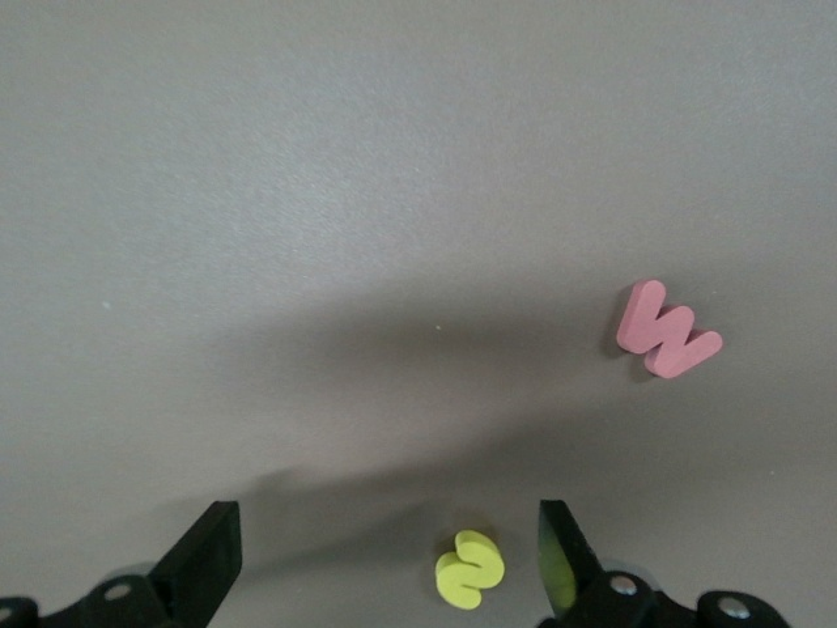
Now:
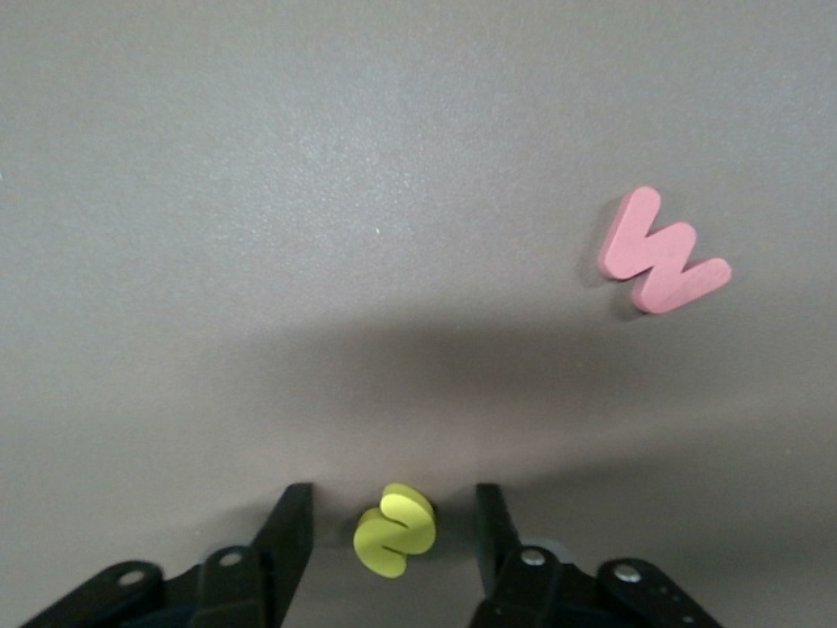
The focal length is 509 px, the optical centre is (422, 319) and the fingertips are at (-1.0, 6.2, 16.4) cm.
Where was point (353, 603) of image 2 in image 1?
out of view
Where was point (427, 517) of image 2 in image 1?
[497, 558]
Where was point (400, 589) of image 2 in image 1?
[476, 618]
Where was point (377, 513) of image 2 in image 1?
[453, 557]
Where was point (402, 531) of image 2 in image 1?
[476, 571]
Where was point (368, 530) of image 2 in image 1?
[448, 572]
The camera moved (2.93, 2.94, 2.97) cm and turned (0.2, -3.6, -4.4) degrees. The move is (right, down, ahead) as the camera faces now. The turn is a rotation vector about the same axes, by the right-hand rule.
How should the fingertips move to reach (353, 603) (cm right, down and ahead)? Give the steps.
Same point in image 1: out of view, so can't triangulate
Depth ~ 15.7 cm
Right of the camera = (x - centre x) * depth / focal length = (353 - 422) * 15.7 / 509 = -2.1 cm
Down from the camera = (y - centre y) * depth / focal length = (603 - 319) * 15.7 / 509 = 8.8 cm
Offset = (right, down, depth) - fingertips = (-2.1, 8.8, 15.7) - (-1.0, 6.2, 16.4) = (-1.1, 2.6, -0.7) cm
Between the fingers? no
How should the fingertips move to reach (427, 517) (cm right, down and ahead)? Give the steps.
Same point in image 1: (497, 558)
Lens distortion: small
Without the rotation = (497, 558) rotated by (-0.2, 3.6, 4.4) degrees = (511, 569)
Disparity in x = 511 - 427 = 84 px
Pixels from centre = 511 - 422 = 89 px
Depth = (focal length * move right - pixels from centre * move ahead) / disparity = (509 * 2.93 - 89 * 2.97) / 84 = (1491.37 - 264.33) / 84 = 1227.04 / 84 = 14.6 cm
Right of the camera = (x - centre x) * depth / focal length = (427 - 422) * 14.6 / 509 = 0.1 cm
Down from the camera = (y - centre y) * depth / focal length = (517 - 319) * 14.6 / 509 = 5.7 cm
Offset = (right, down, depth) - fingertips = (0.1, 5.7, 14.6) - (-1.0, 6.2, 16.4) = (1.1, -0.5, -1.8) cm
Between the fingers? yes
